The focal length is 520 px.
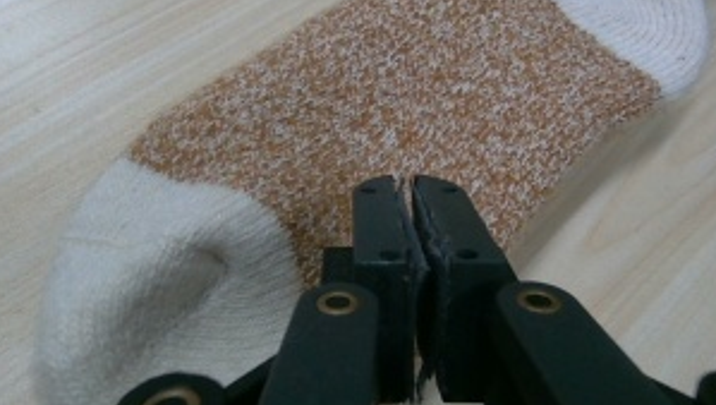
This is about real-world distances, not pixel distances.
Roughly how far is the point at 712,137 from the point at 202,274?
6.89 inches

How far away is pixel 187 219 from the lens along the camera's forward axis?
0.386 feet

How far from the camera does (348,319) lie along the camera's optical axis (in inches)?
2.70

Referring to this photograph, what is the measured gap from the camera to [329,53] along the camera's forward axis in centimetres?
16.1

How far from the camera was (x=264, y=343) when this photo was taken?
0.12 meters

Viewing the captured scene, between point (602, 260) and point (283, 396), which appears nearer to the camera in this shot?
point (283, 396)

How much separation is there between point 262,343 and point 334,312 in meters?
0.05

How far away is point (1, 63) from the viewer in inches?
6.65

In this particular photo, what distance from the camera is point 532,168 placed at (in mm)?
142

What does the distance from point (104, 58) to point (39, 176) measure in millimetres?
46

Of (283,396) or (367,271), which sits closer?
(283,396)

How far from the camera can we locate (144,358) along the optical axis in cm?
10.7

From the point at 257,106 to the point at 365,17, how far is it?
0.157ft

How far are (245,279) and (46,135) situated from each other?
88 millimetres

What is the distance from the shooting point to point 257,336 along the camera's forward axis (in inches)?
4.61

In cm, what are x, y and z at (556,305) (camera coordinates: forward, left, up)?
(7.0, -2.7, -1.4)

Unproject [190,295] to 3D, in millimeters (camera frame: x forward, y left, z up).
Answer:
(115, 37, -20)

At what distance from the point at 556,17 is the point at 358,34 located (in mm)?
69

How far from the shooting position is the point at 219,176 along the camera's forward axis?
0.13 m

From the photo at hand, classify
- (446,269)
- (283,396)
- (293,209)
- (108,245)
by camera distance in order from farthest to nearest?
(293,209)
(108,245)
(446,269)
(283,396)

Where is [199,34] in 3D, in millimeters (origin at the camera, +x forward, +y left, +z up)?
(181, 56, 59)

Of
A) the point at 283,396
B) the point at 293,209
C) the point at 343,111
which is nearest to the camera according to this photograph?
the point at 283,396

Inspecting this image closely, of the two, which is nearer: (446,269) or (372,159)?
(446,269)
